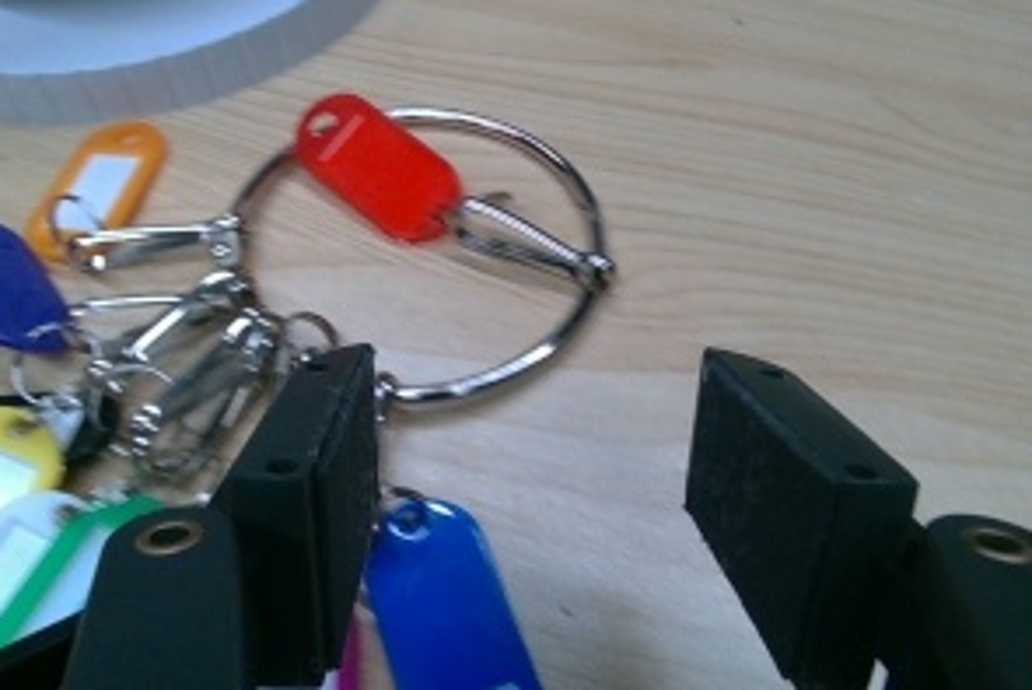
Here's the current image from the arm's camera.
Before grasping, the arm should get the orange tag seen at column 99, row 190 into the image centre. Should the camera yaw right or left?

left

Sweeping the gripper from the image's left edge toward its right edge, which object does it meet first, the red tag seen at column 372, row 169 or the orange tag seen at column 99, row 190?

the orange tag

